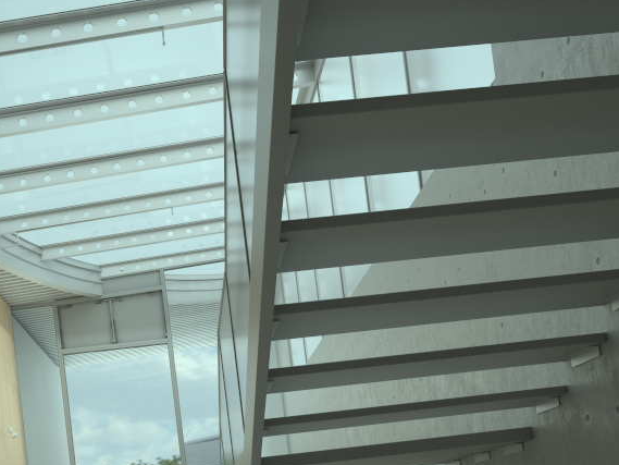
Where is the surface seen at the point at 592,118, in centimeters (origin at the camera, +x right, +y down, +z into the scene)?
(84, -31, 304)

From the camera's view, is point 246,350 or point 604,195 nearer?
point 604,195

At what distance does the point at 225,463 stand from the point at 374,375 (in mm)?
3863

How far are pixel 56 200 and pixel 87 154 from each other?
1.61 metres

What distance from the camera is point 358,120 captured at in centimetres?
279

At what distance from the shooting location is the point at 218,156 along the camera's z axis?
1249 cm

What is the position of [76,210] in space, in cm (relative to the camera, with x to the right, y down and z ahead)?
(-338, -31, 1382)

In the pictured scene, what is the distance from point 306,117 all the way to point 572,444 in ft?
8.50

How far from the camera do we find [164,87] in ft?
35.5

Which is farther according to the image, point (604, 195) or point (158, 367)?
point (158, 367)

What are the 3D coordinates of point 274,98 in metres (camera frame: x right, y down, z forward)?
(-0.09, -0.33, 2.56)

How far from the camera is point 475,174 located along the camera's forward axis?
19.1ft

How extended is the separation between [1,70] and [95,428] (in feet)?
27.0

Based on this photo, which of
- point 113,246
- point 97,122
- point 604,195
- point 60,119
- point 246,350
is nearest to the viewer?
point 604,195

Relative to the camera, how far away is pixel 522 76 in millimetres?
5096

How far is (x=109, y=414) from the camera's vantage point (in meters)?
16.3

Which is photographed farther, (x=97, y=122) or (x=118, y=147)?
(x=118, y=147)

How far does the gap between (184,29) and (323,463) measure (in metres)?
5.95

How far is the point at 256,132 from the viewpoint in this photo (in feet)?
9.88

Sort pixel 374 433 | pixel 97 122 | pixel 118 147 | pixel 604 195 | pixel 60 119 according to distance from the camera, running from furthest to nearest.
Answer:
pixel 118 147
pixel 97 122
pixel 60 119
pixel 374 433
pixel 604 195

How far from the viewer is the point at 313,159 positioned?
3.01m

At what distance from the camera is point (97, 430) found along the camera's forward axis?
53.0 feet

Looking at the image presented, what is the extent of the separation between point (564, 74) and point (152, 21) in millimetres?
5668
